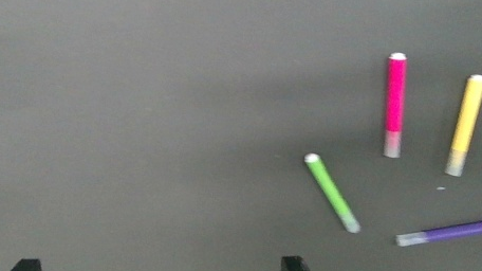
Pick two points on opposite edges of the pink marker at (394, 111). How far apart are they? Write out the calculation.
Real size ~ 13.4 cm
Opposite edges: (391, 157), (398, 53)
Size in the image = sqrt((398 - 391)**2 + (157 - 53)**2) = 104 px
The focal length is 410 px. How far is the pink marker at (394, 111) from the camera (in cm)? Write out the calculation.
Distance = focal length * real size / size in the image = 410 * 13.4 / 104 = 52.8 cm
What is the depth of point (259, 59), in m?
0.489
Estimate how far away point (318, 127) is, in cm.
51.9
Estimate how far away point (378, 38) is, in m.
0.483
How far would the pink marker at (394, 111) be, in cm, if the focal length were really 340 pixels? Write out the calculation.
Distance = focal length * real size / size in the image = 340 * 13.4 / 104 = 43.8 cm
